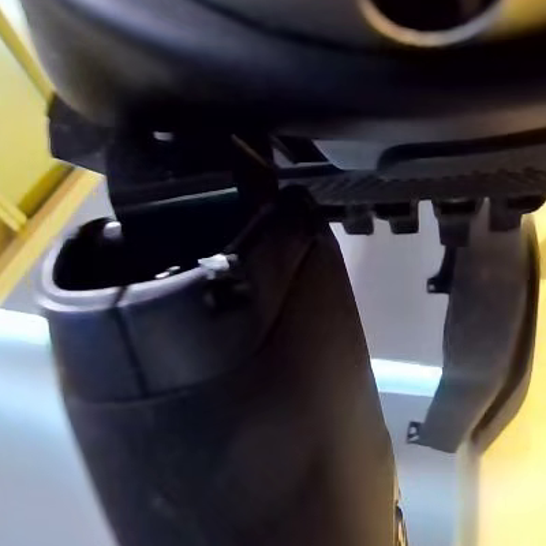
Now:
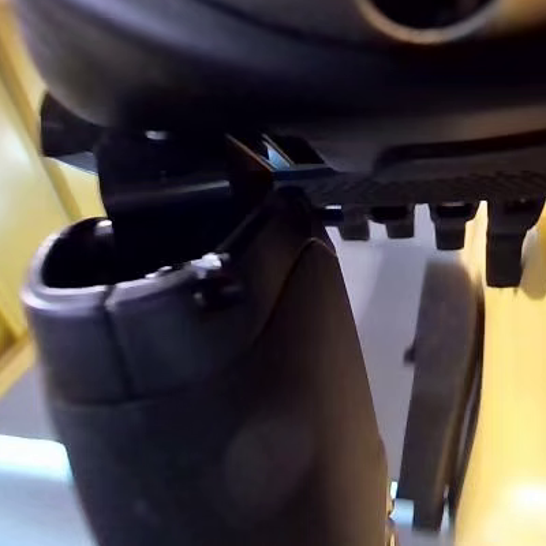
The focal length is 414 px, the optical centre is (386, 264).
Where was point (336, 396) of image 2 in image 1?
on the gripper
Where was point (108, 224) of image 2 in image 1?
on the gripper
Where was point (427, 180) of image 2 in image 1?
on the gripper
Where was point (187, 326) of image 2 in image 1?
on the gripper
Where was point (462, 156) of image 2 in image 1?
on the gripper
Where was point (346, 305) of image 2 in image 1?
on the gripper
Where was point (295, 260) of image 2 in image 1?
on the gripper
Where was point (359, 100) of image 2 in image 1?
on the gripper
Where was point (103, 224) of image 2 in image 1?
on the gripper
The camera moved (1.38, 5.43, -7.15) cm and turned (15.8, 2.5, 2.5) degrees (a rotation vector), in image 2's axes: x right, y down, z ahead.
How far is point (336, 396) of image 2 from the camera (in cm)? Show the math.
Match in image 1: it moves with the camera, so can't triangulate
Depth by eye ≈ 6.3 cm
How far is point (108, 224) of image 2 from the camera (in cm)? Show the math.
Match in image 1: it moves with the camera, so can't triangulate
Depth by eye ≈ 5.8 cm
